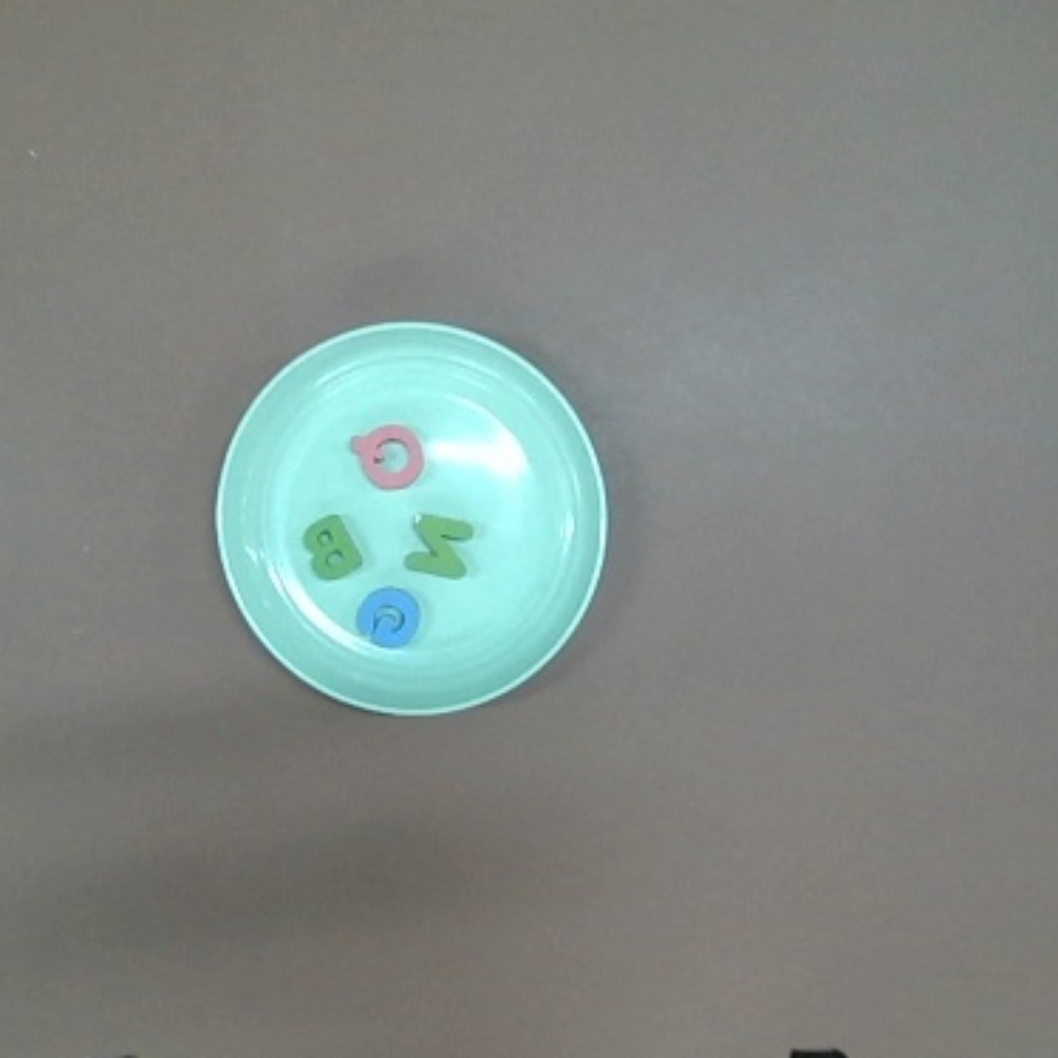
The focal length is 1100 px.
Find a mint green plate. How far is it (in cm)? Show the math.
Location: (408, 493)
Edge pixels: (413, 323), (413, 714)
Size in the image = 714 - 323 = 391 px
True size ≈ 19.9 cm
Distance = focal length * true size / size in the image = 1100 * 19.9 / 391 = 56.0 cm
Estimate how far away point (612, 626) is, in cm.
59.2
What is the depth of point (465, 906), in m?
0.613
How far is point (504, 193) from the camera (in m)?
0.559
